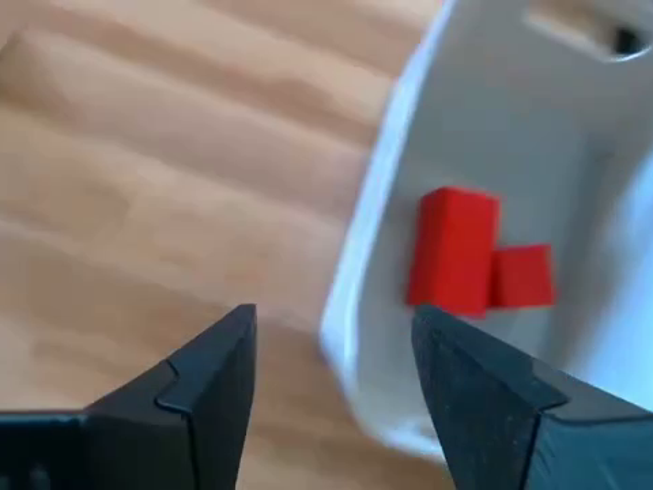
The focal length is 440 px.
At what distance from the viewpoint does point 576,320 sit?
0.809 ft

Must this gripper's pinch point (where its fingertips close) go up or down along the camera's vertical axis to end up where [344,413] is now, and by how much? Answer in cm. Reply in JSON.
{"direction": "down", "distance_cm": 6.8}

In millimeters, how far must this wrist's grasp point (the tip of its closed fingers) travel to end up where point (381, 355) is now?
134

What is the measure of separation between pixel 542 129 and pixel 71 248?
263 mm

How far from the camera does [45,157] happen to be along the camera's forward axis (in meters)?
0.205

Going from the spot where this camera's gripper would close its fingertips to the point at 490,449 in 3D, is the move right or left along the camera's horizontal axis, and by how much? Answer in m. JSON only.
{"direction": "right", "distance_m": 0.023}

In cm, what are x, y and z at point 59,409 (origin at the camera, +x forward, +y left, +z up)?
(19.9, 12.6, -7.7)

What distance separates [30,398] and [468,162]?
0.254 m

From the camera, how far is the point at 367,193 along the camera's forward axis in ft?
0.722

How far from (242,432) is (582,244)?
0.782ft

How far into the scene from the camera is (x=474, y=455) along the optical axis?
0.079 m

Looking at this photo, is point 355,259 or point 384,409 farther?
point 384,409

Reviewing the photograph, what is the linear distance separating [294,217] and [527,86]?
0.475 ft

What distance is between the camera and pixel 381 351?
23.5 cm

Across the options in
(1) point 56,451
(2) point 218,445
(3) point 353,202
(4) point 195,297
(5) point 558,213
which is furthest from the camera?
(5) point 558,213

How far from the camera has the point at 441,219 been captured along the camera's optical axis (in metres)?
0.222

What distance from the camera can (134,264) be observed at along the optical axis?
8.31 inches

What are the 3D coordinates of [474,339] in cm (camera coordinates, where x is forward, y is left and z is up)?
(8.6, -2.8, -1.8)

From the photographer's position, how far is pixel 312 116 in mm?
238

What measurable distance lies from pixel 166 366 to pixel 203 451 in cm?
1.5

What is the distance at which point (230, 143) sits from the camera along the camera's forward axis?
227 mm

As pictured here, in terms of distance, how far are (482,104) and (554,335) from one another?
0.136 meters

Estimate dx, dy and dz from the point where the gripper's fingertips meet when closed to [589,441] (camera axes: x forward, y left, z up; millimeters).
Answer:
(-57, -27, -4)

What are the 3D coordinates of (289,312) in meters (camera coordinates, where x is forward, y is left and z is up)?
(0.227, 0.020, -0.035)

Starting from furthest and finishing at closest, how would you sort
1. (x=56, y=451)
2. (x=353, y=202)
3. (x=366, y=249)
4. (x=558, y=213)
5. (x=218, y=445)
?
(x=558, y=213) > (x=353, y=202) > (x=366, y=249) > (x=218, y=445) > (x=56, y=451)

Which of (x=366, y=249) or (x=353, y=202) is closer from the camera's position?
(x=366, y=249)

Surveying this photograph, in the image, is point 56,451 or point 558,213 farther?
point 558,213
